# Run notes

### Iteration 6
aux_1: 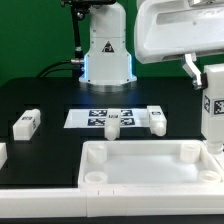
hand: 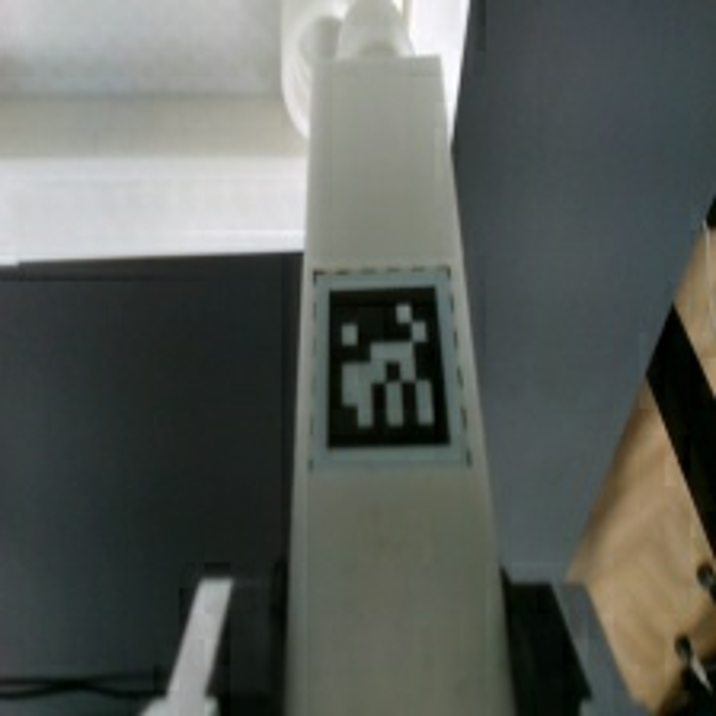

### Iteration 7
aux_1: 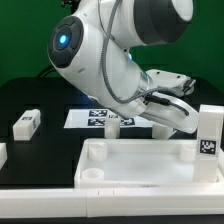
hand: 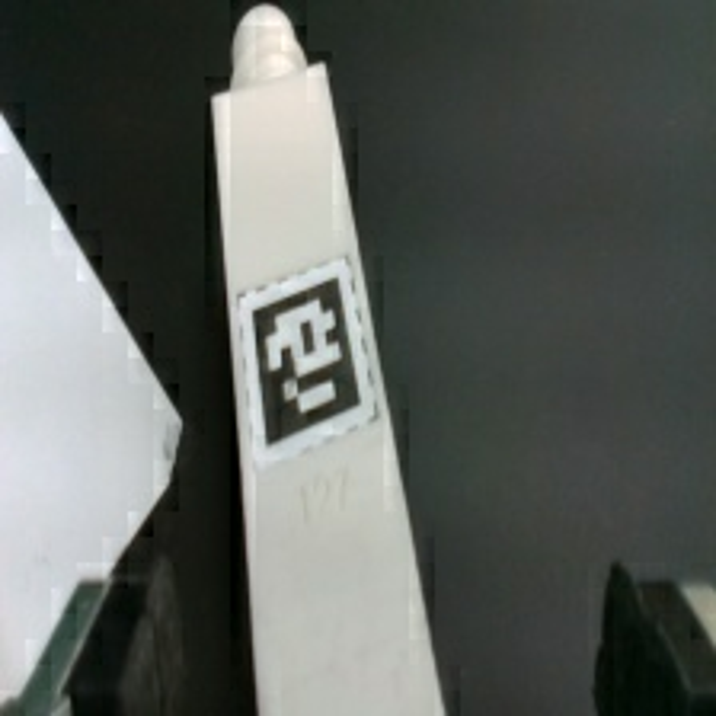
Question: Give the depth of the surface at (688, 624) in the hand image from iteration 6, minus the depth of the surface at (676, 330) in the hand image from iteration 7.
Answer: 135.1 cm.

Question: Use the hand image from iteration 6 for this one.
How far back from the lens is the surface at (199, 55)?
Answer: Roughly 20.0 cm.

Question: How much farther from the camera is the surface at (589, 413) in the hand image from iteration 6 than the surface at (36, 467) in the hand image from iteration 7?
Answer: 17.6 cm.

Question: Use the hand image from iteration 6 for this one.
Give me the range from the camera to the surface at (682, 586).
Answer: Roughly 141.3 cm.

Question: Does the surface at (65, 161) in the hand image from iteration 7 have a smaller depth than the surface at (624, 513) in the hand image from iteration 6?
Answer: Yes.

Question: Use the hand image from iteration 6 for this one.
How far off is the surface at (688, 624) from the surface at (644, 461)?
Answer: Roughly 52.3 cm.

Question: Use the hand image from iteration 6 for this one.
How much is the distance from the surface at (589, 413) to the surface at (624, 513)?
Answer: Roughly 110.4 cm.

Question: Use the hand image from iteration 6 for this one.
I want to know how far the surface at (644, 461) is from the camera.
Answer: Roughly 119.8 cm.

